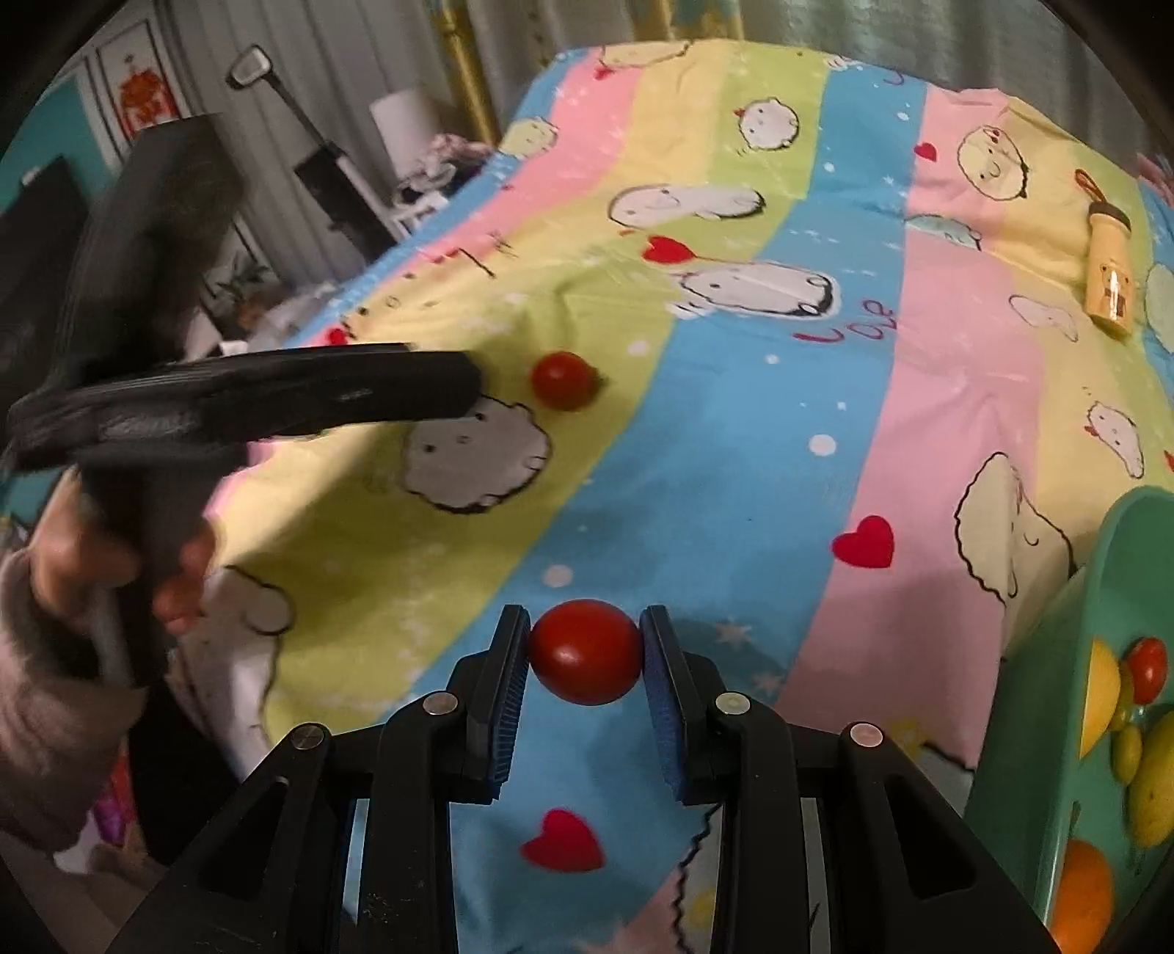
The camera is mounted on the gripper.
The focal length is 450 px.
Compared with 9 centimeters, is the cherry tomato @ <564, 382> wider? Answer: No
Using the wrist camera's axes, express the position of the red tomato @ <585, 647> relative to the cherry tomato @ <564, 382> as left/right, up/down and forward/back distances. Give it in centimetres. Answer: right 1.0, down 9.7, back 12.8
